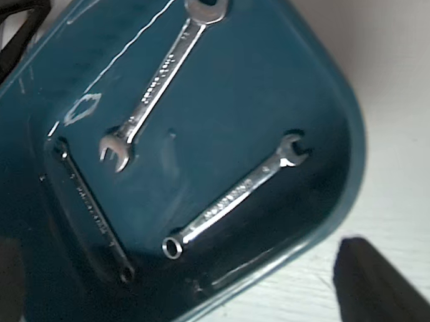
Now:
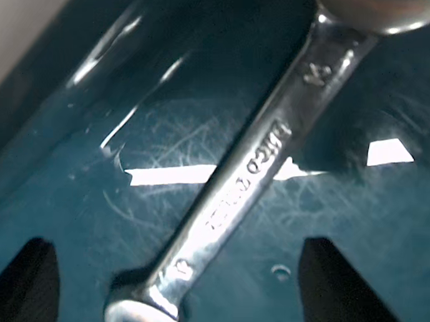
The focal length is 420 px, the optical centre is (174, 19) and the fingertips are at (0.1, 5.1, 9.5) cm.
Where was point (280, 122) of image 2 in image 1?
[171, 55]
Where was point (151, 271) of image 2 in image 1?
[121, 125]
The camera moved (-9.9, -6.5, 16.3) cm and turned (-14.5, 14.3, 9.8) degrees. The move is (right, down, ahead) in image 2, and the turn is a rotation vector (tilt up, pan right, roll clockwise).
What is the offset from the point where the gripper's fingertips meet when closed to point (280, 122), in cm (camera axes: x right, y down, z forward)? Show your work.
In image 1: (171, 55)
Lens distortion: small
Corrected for the turn = (171, 55) rotated by (14.5, -14.3, -9.8) degrees = (60, -43)
Shift in x = 60 - 280 = -220 px
Pixels from centre = 60 - 174 = -114 px
Depth = (focal length * move right - pixels from centre * move ahead) / shift = (420 * (-9.9) - (-114) * 16.3) / (-220) = (-4158 - (-1858.2)) / (-220) = -2299.8 / (-220) = 10.5 cm
Right of the camera ~ 2.6 cm
Down from the camera ~ 2.4 cm
Offset = (right, down, depth) - fingertips = (2.6, 2.4, 10.5) - (0.1, 5.1, 9.5) = (2.5, -2.7, 1.0) cm
Would the fingertips close on that exact spot? no
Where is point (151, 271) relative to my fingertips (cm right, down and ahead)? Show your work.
In image 1: (121, 125)
Lens distortion: small
Corrected for the turn = (121, 125) rotated by (14.5, -14.3, -9.8) degrees = (23, 36)
Shift in y = 36 - 271 = -235 px
Pixels from centre = 36 - 19 = 17 px
Depth = (focal length * move down - pixels from centre * move ahead) / shift = (420 * (-6.5) - 17 * 16.3) / (-235) = (-2730 - 277.1) / (-235) = -3007.1 / (-235) = 12.8 cm
Right of the camera ~ -0.7 cm
Down from the camera ~ 7.2 cm
Offset = (right, down, depth) - fingertips = (-0.7, 7.2, 12.8) - (0.1, 5.1, 9.5) = (-0.8, 2.1, 3.3) cm
Would the fingertips close on that exact spot? no
